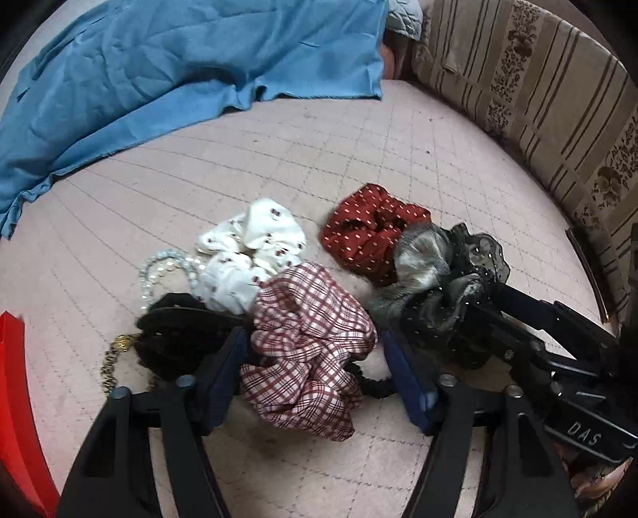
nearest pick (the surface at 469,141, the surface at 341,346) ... the surface at 341,346
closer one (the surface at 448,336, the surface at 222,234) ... the surface at 448,336
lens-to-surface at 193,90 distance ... 28.5 cm
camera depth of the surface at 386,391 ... 13.5 cm
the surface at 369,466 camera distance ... 11.2 cm
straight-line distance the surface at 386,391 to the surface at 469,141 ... 39.8 cm
